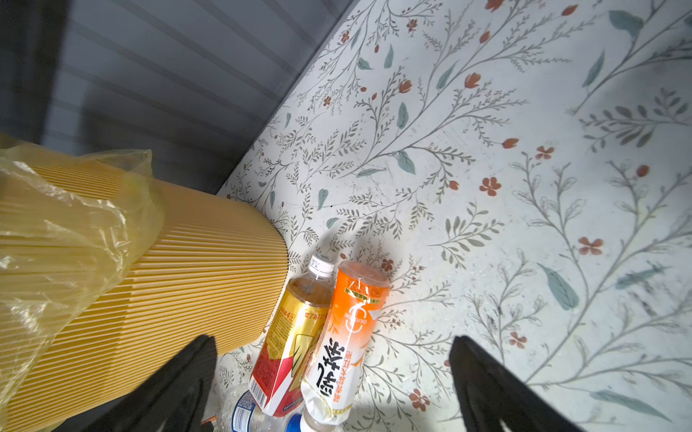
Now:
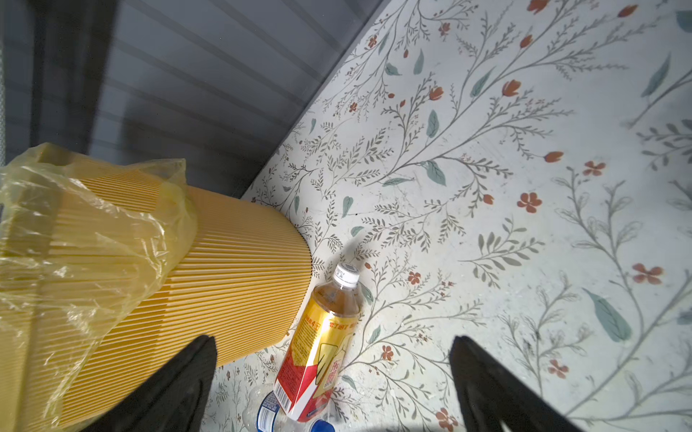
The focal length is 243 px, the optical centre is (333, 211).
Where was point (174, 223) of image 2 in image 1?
[137, 212]
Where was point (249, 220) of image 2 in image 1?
[221, 214]
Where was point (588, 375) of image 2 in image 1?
[543, 343]
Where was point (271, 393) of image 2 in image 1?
[247, 392]
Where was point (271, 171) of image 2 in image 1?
[246, 167]
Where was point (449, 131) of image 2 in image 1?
[418, 122]
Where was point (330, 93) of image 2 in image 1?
[304, 87]
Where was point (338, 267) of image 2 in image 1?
[314, 257]
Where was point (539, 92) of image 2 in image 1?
[496, 84]
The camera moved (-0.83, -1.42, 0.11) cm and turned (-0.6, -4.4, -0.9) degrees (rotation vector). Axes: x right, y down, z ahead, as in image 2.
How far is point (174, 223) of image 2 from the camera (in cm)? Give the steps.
Match in image 1: (137, 212)
Lens distortion: small
Corrected for the turn = (137, 212) rotated by (0.6, 4.4, 0.9) degrees = (166, 207)
Parallax in y = 207 - 223 = -16 px
Pixels from centre = 207 - 211 = -4 px
Depth = (focal length * move down - pixels from centre * move ahead) / parallax = (243 * (-1.42) - (-4) * 0.11) / (-16) = (-345.06 - (-0.44)) / (-16) = -344.62 / (-16) = 21.5 cm
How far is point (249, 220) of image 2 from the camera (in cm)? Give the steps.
Match in image 1: (221, 214)
Lens distortion: small
Corrected for the turn = (221, 214) rotated by (0.6, 4.4, 0.9) degrees = (243, 210)
Parallax in y = 210 - 220 = -10 px
Pixels from centre = 210 - 211 = -1 px
Depth = (focal length * move down - pixels from centre * move ahead) / parallax = (243 * (-1.42) - (-1) * 0.11) / (-10) = (-345.06 - (-0.11)) / (-10) = -344.95 / (-10) = 34.5 cm
